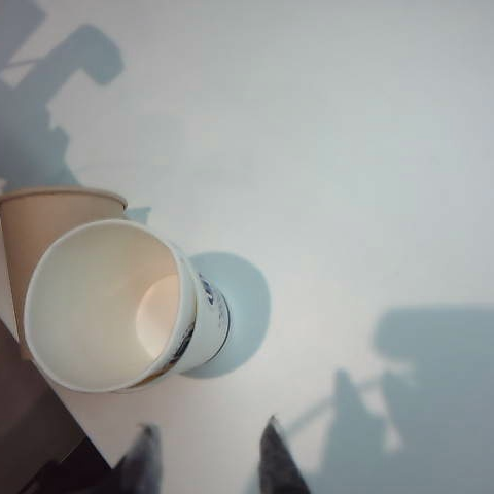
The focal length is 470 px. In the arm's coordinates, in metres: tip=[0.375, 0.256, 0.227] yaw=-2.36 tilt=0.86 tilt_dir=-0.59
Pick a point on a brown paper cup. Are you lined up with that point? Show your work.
Brown paper cup: pixel (39, 213)
Where the gripper would land if lowered straight down: (315, 400)
Offset right in the picture ≈ -0.144 m
Offset up in the picture ≈ 0.096 m
Picture right, in the arm's axes = (cos(yaw), sin(yaw)) = (cos(-2.36), sin(-2.36)) = (-0.710, -0.704)
Picture up, in the arm's axes = (-sin(yaw), cos(yaw)) = (0.704, -0.710)
Move = offset right * picture right + offset up * picture up = -0.144 * (-0.710, -0.704) + 0.096 * (0.704, -0.710) = (0.170, 0.033) m
Target = tip + move = (0.375, 0.256) + (0.170, 0.033) = (0.545, 0.289) m
Length of the move = sqrt(0.170^2 + 0.033^2) = 0.173 m
Lined up (within 0.02 m)? 0.173 >= 0.02, so no
